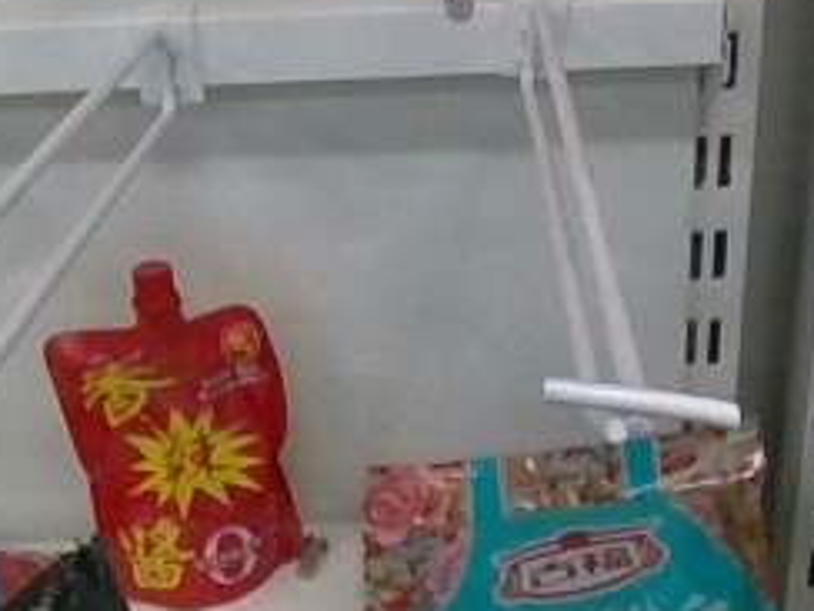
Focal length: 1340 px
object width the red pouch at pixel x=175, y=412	9.3 cm
